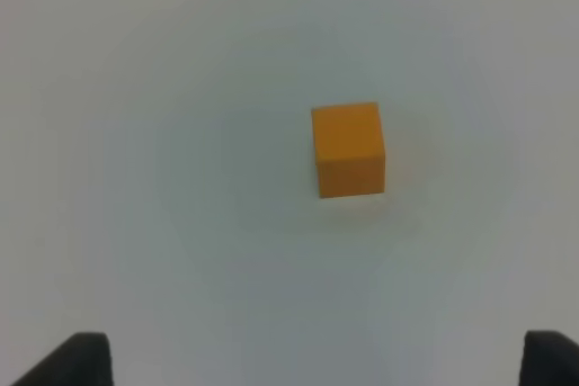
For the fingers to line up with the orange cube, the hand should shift 2.3 cm right.
